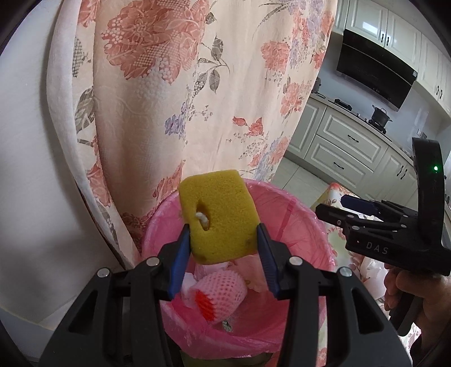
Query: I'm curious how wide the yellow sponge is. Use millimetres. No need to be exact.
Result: approx. 48 mm
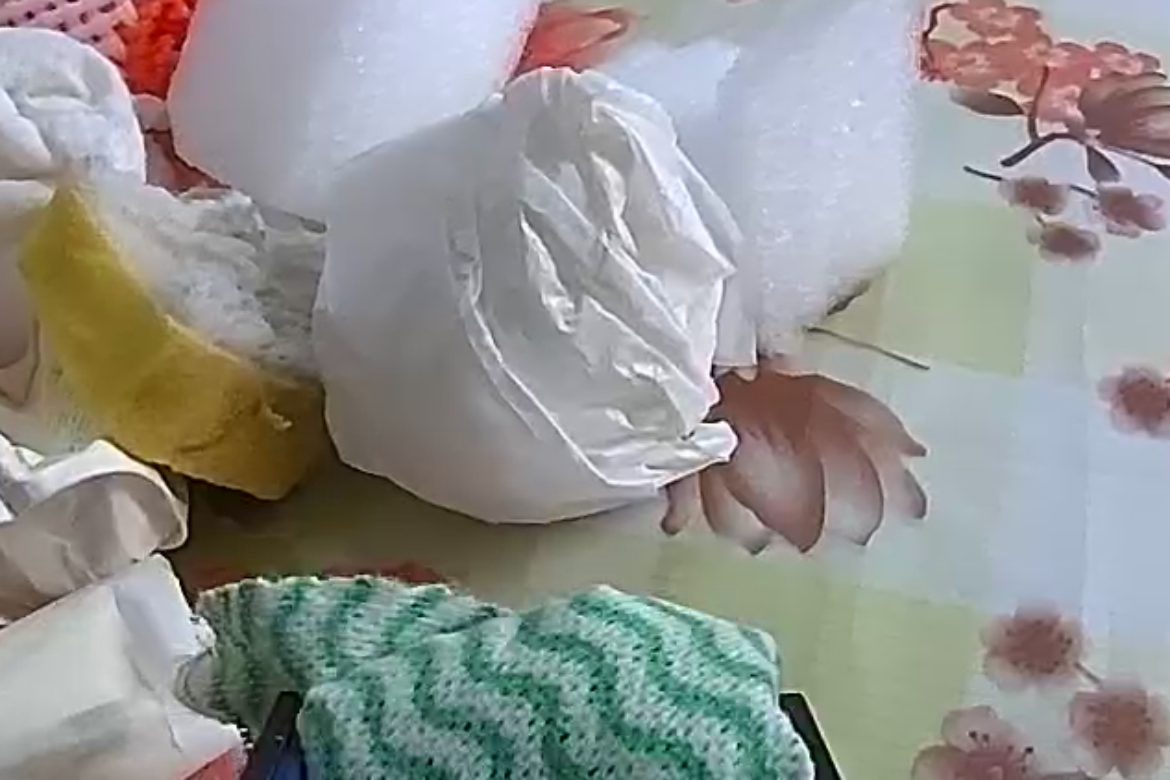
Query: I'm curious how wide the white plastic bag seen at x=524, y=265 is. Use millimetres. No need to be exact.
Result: approx. 66 mm
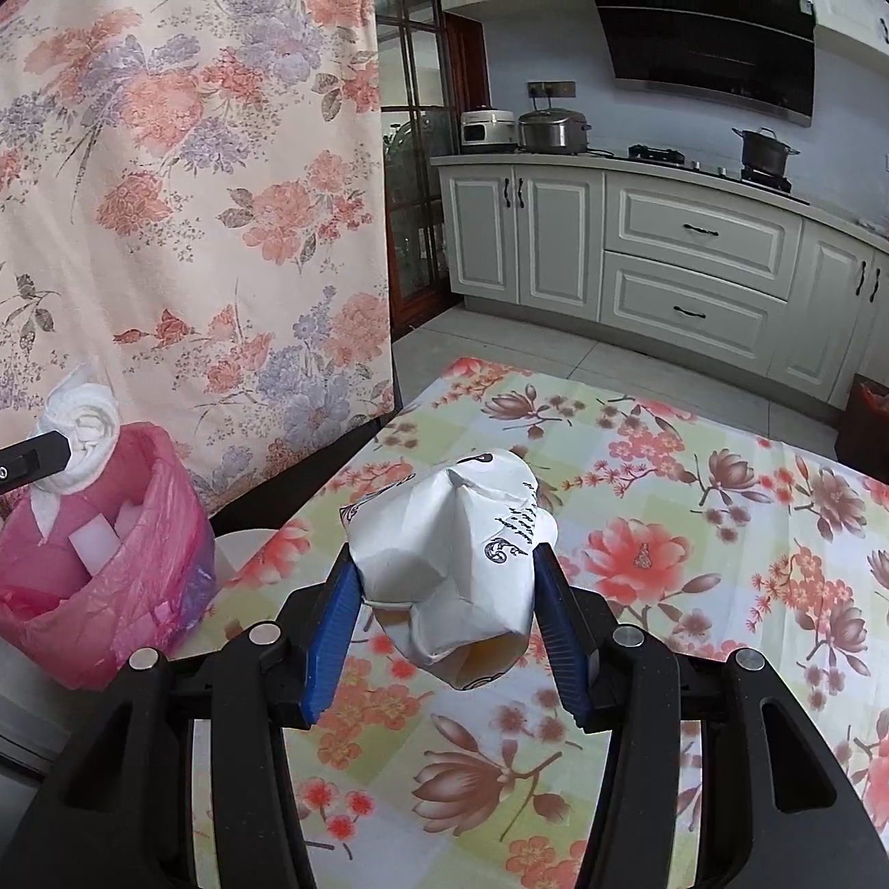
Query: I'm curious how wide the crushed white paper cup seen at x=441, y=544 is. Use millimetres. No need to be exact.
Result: approx. 57 mm
